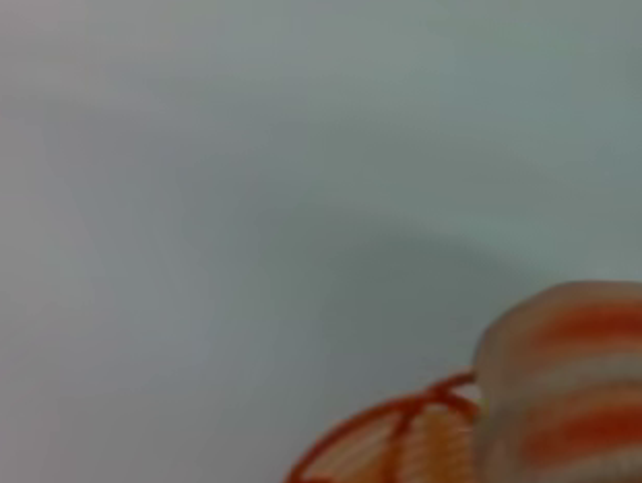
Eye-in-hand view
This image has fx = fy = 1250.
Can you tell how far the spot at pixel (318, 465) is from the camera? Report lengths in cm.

32.7 centimetres.

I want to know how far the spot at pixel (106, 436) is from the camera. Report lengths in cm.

33.8 centimetres.

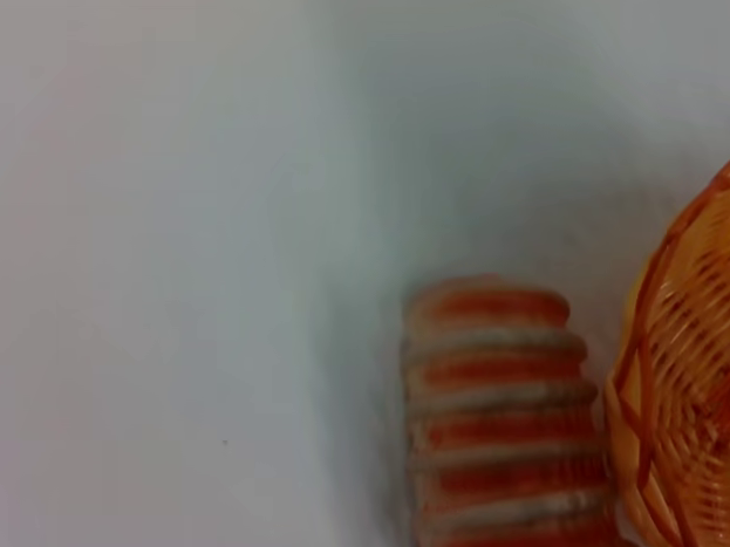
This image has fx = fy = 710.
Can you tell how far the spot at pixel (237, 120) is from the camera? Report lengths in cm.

25.3 centimetres.

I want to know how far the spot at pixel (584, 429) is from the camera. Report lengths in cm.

21.8 centimetres.

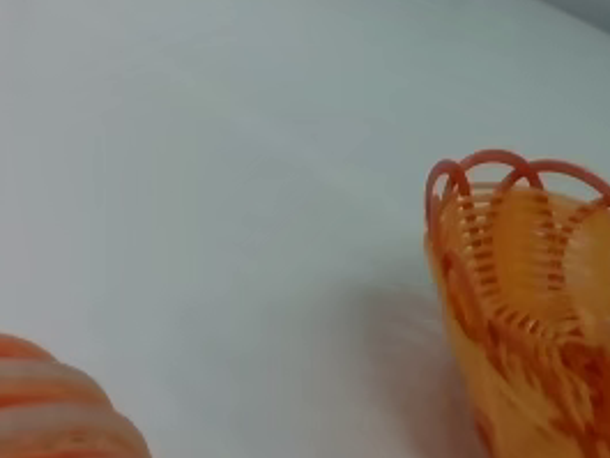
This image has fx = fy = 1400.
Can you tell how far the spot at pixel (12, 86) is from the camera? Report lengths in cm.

47.7 centimetres.

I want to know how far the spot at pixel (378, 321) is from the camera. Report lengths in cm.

41.2 centimetres.

